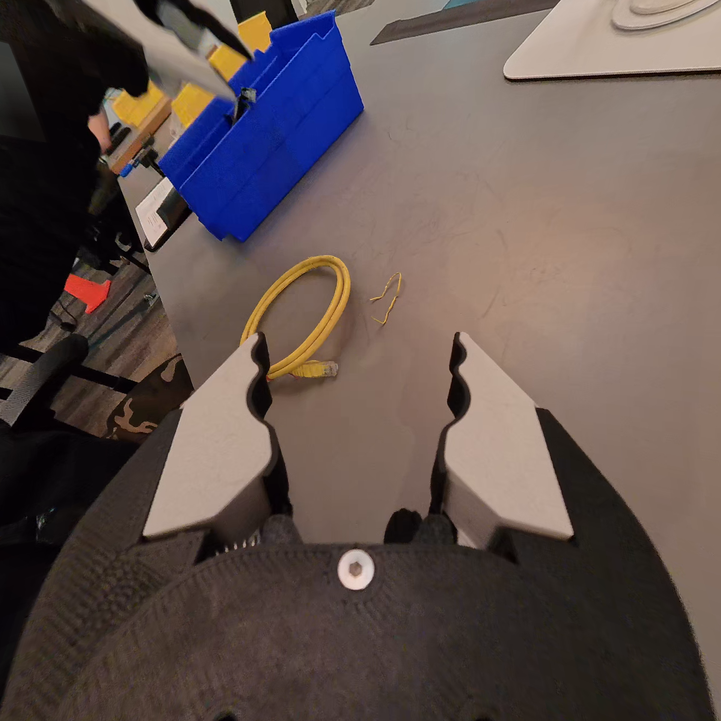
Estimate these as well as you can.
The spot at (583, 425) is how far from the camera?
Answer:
162 millimeters
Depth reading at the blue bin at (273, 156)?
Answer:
404 millimeters
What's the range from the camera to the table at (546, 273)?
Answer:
207 millimeters
